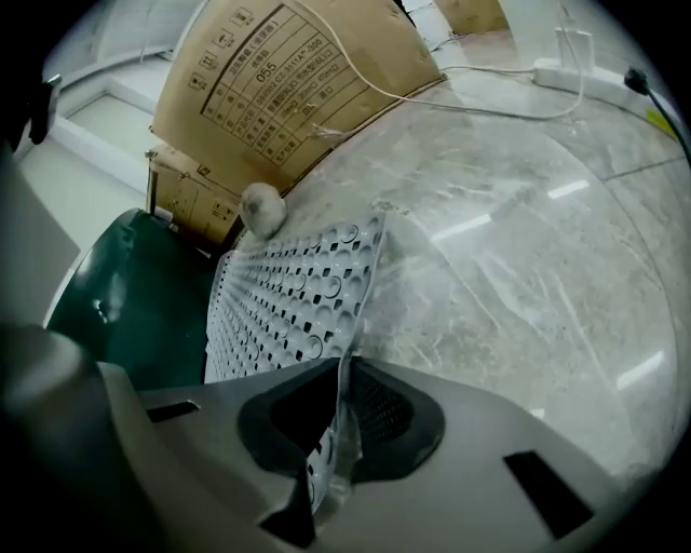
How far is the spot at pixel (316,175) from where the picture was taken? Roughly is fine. 33 centimeters
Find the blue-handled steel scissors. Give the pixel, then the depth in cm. no blue-handled steel scissors visible
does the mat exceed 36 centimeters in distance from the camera no
